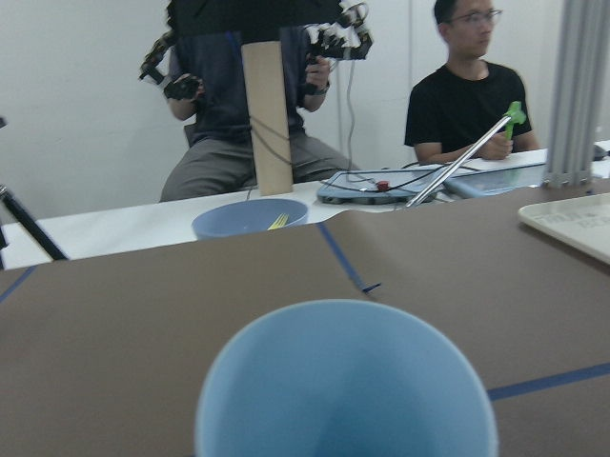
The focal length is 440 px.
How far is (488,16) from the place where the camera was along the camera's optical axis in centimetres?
149.0

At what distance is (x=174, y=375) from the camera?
13.67 inches

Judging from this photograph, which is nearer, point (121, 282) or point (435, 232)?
point (121, 282)

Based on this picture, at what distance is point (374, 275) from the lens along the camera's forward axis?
1.565ft

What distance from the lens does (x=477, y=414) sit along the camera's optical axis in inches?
5.32

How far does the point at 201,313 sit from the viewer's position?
0.436 m

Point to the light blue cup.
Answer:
(344,382)

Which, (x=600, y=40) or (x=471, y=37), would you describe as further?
(x=471, y=37)

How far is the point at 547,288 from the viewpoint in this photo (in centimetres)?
41.6

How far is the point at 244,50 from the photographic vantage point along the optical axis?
1.115 meters

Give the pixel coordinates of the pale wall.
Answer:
[86, 113]

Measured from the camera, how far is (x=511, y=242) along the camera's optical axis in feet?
1.709

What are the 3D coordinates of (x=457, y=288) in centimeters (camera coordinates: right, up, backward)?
(14.9, -5.7, -43.3)

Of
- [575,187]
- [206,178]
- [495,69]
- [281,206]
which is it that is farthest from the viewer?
[495,69]

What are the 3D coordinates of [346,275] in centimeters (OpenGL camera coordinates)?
(4.5, -4.9, -48.4)

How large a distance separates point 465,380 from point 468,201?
581mm

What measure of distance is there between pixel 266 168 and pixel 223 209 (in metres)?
0.433

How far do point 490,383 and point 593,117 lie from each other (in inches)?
20.92

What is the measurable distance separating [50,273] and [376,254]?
0.416 m
